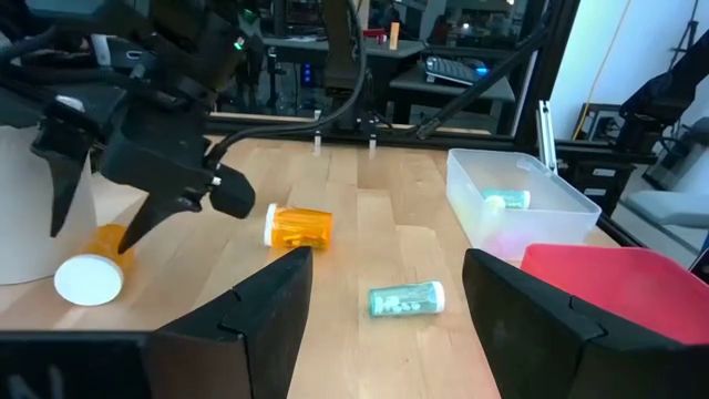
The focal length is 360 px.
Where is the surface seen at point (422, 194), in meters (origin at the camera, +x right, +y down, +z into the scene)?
(0.097, -0.014, 0.539)

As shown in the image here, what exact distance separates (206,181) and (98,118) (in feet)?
0.321

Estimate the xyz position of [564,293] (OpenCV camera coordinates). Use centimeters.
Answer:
(4.3, 1.9, 7.4)

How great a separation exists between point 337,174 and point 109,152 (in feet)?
1.295

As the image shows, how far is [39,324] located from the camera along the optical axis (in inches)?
10.78

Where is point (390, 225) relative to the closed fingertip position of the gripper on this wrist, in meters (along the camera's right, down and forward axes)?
(0.030, 0.008, 0.338)

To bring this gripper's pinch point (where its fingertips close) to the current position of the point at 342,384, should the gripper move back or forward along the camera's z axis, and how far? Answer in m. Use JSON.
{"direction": "forward", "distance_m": 0.139}

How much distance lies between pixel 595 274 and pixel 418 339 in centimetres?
16.7

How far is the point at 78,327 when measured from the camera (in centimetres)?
27.3

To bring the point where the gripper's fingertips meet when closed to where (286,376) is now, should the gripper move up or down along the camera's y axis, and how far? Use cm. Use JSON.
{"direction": "down", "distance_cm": 2.1}

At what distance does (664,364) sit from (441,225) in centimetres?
41.9

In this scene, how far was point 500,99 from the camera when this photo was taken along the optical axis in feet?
3.143

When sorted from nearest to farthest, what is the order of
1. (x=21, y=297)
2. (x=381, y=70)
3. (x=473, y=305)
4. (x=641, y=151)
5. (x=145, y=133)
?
1. (x=473, y=305)
2. (x=145, y=133)
3. (x=21, y=297)
4. (x=641, y=151)
5. (x=381, y=70)

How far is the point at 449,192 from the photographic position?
523 millimetres

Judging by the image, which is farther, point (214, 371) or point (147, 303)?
point (147, 303)

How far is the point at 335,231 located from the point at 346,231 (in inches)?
0.52

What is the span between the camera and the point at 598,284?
314mm

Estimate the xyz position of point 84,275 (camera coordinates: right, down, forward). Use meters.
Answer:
(-0.216, 0.057, 0.280)

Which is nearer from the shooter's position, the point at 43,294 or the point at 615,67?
the point at 43,294

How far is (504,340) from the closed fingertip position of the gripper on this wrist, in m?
0.039

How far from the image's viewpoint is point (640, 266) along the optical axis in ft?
1.001

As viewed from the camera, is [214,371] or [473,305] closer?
[214,371]

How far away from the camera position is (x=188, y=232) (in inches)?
15.81

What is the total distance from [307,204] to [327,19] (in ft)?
0.973

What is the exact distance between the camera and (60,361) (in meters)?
0.035

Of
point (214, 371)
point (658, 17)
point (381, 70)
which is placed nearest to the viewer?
point (214, 371)

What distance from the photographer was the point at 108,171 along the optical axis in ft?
0.678
